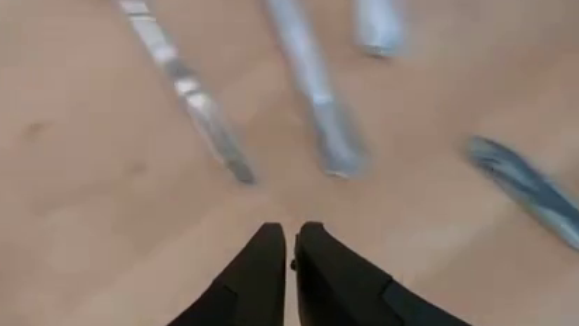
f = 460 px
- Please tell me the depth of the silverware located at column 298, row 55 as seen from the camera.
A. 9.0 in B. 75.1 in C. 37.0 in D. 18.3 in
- A. 9.0 in
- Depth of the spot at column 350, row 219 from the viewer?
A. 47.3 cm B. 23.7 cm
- B. 23.7 cm
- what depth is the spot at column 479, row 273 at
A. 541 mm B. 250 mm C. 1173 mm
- B. 250 mm
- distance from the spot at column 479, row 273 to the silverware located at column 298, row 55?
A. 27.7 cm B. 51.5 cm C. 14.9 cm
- C. 14.9 cm
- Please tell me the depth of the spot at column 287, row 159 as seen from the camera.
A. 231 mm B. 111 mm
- A. 231 mm
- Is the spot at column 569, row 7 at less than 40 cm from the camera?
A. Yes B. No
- A. Yes
